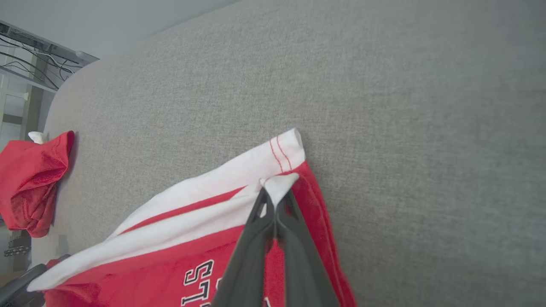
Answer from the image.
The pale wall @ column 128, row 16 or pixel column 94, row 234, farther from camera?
The pale wall @ column 128, row 16.
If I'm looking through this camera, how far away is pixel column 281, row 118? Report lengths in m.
0.16 meters.
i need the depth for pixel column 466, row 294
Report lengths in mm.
97 millimeters.
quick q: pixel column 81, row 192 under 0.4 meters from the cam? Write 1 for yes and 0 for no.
1
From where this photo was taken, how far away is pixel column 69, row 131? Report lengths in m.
0.29 meters.
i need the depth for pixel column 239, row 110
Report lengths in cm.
18 centimeters.
